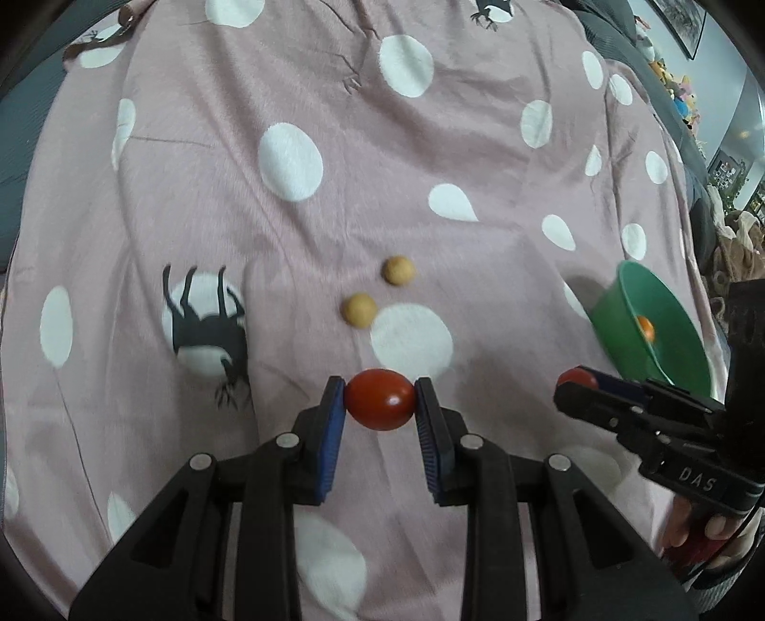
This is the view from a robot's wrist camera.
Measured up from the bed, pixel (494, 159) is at 8 cm.
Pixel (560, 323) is 2 cm above the bed.
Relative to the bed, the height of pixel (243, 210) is 7 cm.
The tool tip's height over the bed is 7 cm.
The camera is 19 cm above the bed.
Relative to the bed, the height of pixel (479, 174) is 6 cm.
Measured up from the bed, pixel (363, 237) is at 3 cm.
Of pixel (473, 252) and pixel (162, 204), pixel (473, 252) is lower.
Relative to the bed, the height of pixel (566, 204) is 4 cm.
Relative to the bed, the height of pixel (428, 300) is 0 cm.
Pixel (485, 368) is 0 cm above the bed.
